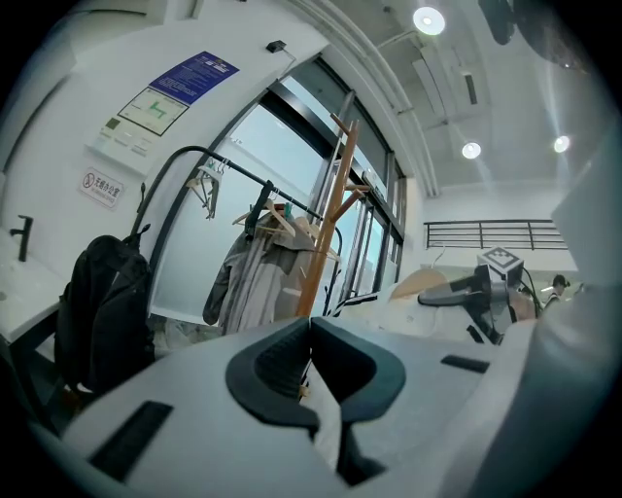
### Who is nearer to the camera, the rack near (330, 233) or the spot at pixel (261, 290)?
the rack near (330, 233)

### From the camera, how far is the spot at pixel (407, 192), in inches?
~129.2 in

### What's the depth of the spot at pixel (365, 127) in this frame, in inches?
~90.1 in

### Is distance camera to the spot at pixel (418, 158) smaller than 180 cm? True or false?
false

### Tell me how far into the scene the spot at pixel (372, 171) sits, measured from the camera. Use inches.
~74.9 in

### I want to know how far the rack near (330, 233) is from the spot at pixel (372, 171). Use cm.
~208.7 cm

